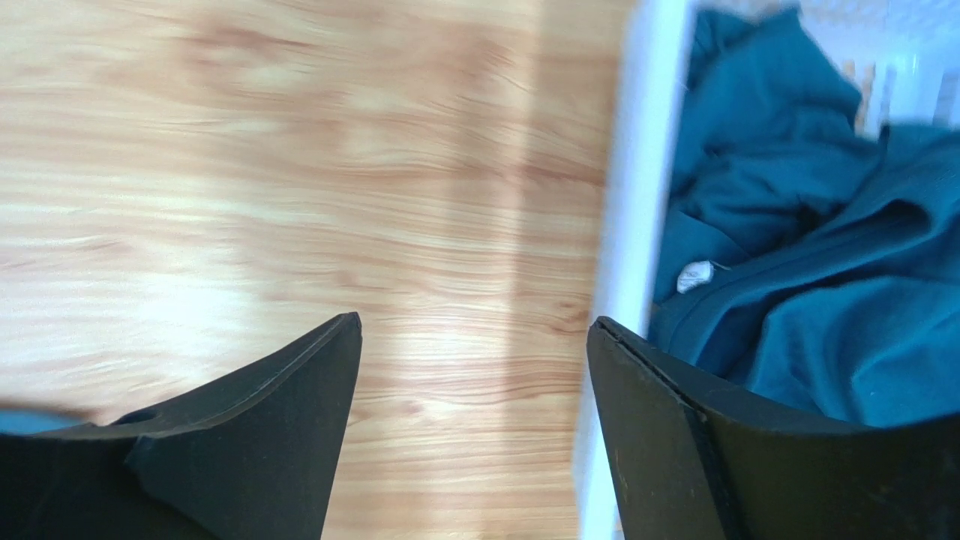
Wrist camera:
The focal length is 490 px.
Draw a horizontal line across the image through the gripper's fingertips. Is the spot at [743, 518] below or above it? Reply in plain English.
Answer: The spot at [743, 518] appears below the gripper's fingertips in the image.
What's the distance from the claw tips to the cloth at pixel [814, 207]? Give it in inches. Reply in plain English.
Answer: The distance from the fingertips to the cloth is 7.1 inches.
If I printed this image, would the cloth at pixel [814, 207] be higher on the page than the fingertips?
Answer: Yes.
